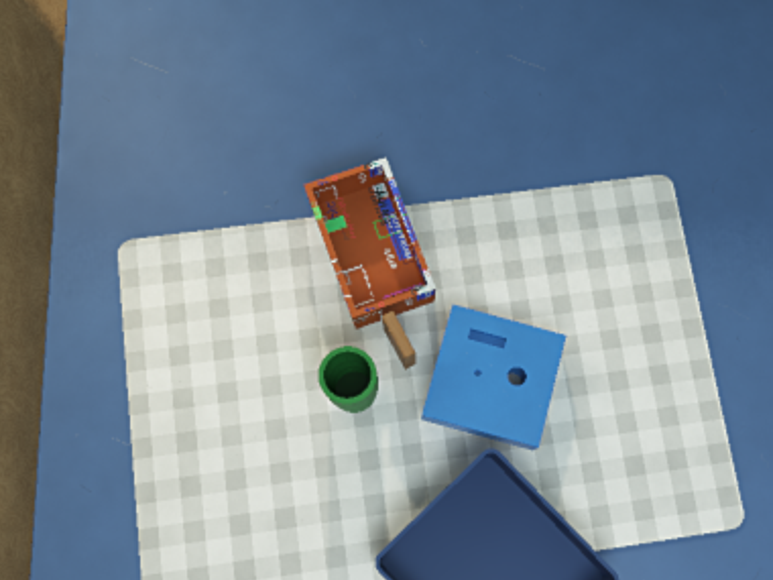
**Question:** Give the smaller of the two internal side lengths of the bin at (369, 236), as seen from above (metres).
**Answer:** Approx. 0.066 m.

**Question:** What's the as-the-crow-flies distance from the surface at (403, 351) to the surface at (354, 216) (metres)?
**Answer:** Approx. 0.153 m.

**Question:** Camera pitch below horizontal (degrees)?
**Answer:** Approx. 74 degrees.

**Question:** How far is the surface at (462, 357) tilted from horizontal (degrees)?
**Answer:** Approx. 0 degrees.

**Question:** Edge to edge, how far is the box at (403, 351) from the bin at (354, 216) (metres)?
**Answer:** Approx. 0.008 m.

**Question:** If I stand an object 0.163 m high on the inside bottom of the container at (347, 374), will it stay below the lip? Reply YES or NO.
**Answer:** NO.

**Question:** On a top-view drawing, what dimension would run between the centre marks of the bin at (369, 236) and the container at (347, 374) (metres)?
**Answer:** Approx. 0.130 m.

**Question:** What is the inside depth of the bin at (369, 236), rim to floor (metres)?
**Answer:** Approx. 0.039 m.

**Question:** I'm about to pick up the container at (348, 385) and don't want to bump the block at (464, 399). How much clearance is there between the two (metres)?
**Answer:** Approx. 0.042 m.

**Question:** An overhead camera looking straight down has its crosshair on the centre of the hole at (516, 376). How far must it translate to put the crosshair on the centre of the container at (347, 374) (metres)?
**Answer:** Approx. 0.143 m.

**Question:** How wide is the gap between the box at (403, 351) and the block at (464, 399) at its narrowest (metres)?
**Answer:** Approx. 0.018 m.

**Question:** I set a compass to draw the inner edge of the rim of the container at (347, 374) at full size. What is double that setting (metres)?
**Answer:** Approx. 0.038 m.

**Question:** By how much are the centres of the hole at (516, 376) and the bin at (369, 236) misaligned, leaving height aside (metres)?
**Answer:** Approx. 0.177 m.

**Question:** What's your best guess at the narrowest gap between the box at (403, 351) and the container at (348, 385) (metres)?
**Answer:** Approx. 0.025 m.

